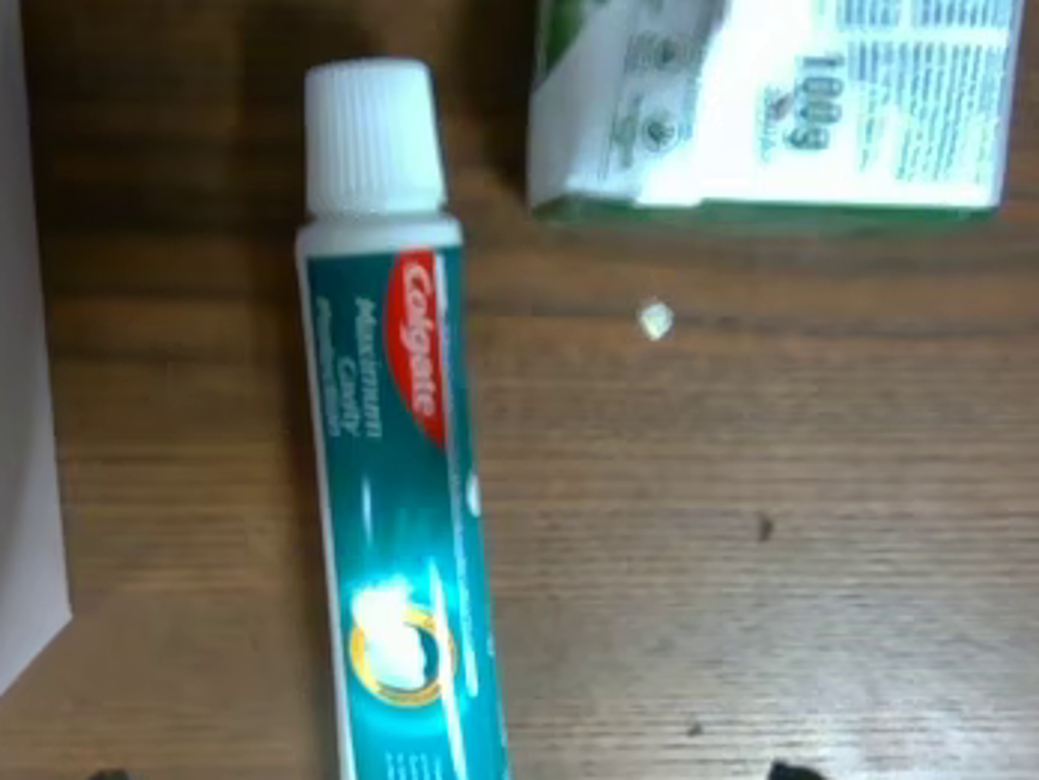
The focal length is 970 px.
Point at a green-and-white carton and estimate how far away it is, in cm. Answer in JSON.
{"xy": [777, 67], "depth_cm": 11.0}
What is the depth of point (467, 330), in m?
0.146
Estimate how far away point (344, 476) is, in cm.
13.0
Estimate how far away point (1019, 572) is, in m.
0.157
